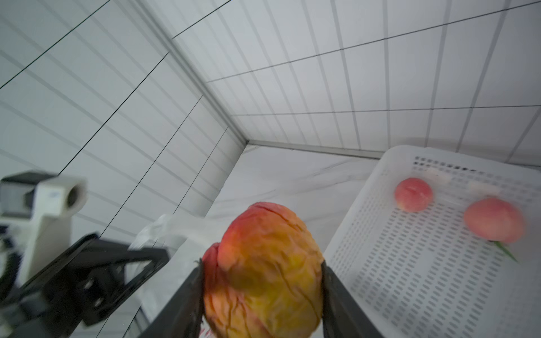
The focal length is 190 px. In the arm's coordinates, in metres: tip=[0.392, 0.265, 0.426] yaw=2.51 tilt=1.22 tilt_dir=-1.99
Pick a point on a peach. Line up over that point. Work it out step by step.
Peach: at (414, 196)
Spot straight below the gripper: (263, 276)
Offset right in the picture ≈ 0.159 m
Offset up in the picture ≈ 0.188 m
Picture right, in the arm's axes = (cos(yaw), sin(yaw)) = (cos(2.51), sin(2.51)) = (-0.807, 0.590)
Picture up, in the arm's axes = (-sin(yaw), cos(yaw)) = (-0.590, -0.807)
Move = offset right × picture right + offset up × picture up = 0.159 × (-0.807, 0.590) + 0.188 × (-0.590, -0.807) = (-0.239, -0.058) m
Target = tip + move = (0.392, 0.265) + (-0.239, -0.058) = (0.153, 0.207) m
Distance to move = √((-0.239)² + (-0.058)²) = 0.246 m
Lined up before the move (within 0.02 m)? 0.246 ≥ 0.02, so no
